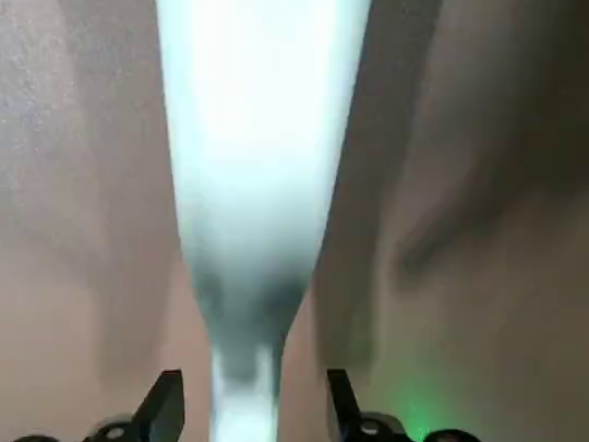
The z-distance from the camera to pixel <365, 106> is 14.7 cm.
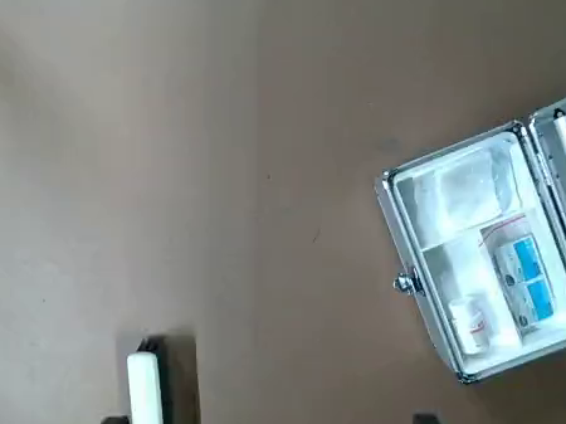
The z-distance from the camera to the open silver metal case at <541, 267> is 53.0 cm.
